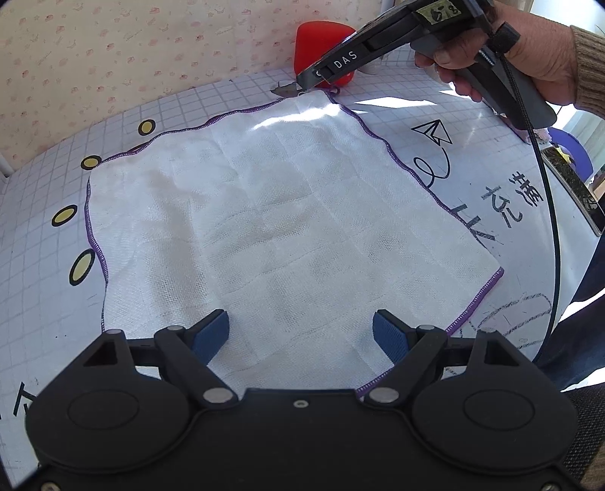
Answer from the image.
Prompt: At what distance from the camera does point x=391, y=219 appear? Reply in plain English.
Response: Maybe 21.0 cm.

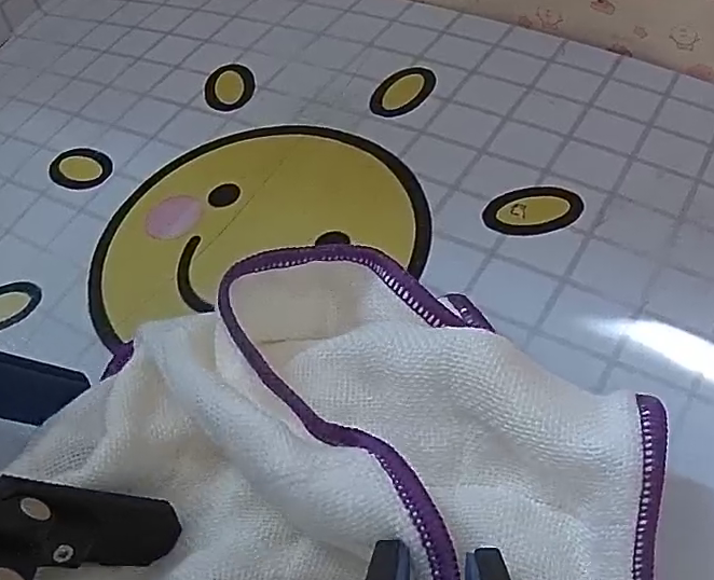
Prompt: At what distance from the camera does point x=111, y=161 appear? Reply in plain English.
Response: Maybe 31.2 cm.

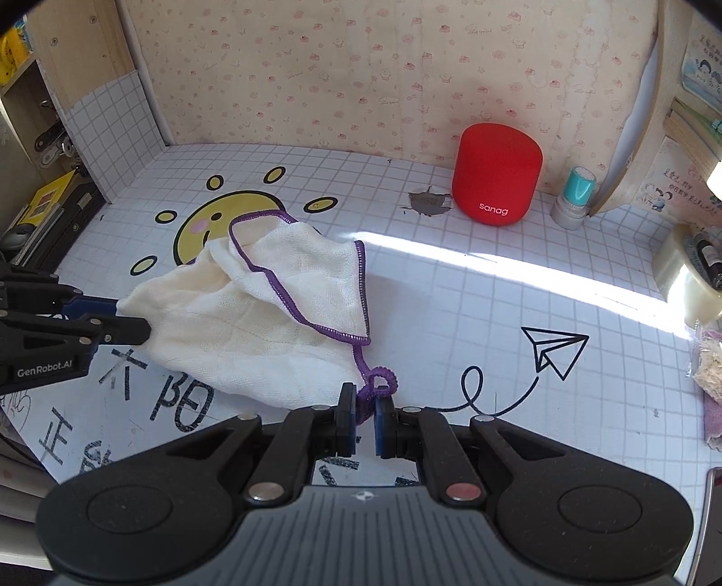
Prompt: At what distance from the camera does point x=647, y=328 appear? Reply in plain English.
Response: Maybe 22.5 cm.

